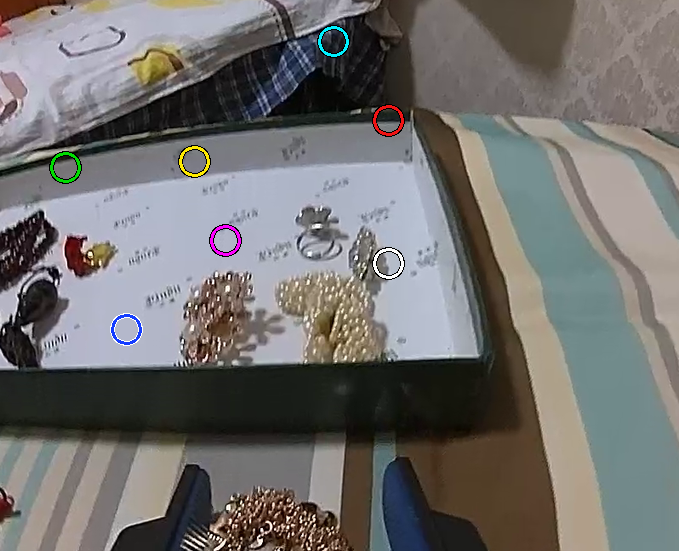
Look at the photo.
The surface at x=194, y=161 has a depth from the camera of 0.33 meters.
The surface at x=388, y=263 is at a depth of 0.25 meters.
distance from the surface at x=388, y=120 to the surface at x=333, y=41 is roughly 0.61 meters
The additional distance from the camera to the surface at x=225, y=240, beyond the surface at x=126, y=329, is 0.05 meters.
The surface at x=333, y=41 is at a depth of 0.84 meters.
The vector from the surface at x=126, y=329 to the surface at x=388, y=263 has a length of 0.13 meters.
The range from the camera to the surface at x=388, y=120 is 0.32 meters.
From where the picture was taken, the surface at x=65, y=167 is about 0.33 meters away.
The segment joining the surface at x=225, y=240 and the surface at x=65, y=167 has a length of 0.16 meters.
